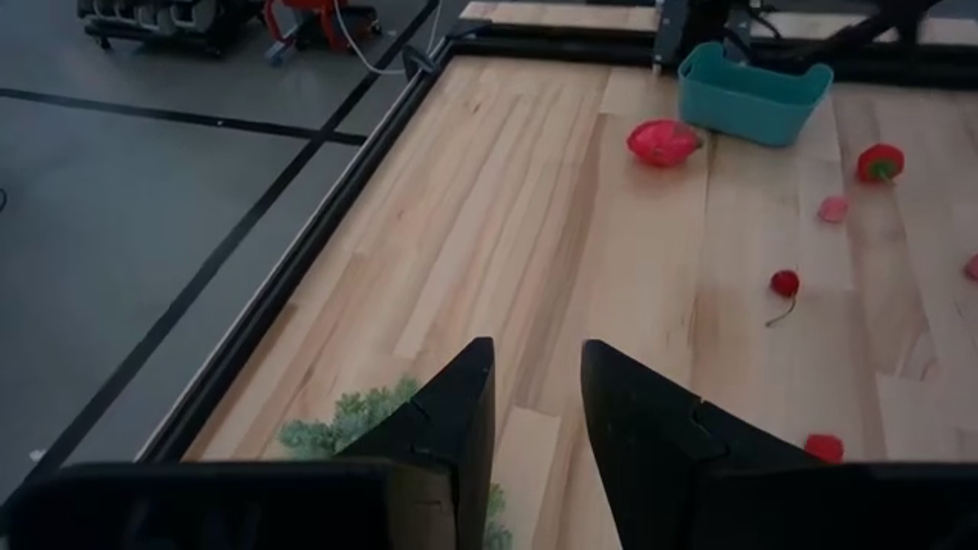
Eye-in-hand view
> How far left/right must the TCP travel to sit in line with the small red bumpy berry at (786, 283)?
Probably 0.254 m to the right.
> Along the approach direction, how far must the gripper still advance to reach the small red bumpy berry at (786, 283)?
Estimated 0.320 m.
